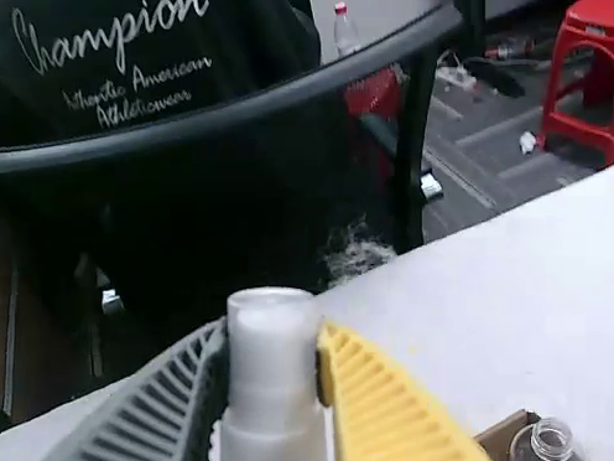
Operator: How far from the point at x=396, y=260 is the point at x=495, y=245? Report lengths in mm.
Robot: About 93 mm.
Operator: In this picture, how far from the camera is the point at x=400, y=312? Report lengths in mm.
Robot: About 504 mm.
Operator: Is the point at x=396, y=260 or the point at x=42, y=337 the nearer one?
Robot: The point at x=396, y=260.
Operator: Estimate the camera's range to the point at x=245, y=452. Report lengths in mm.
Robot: About 122 mm.
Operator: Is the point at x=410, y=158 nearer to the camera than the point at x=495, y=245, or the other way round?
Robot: The point at x=495, y=245.
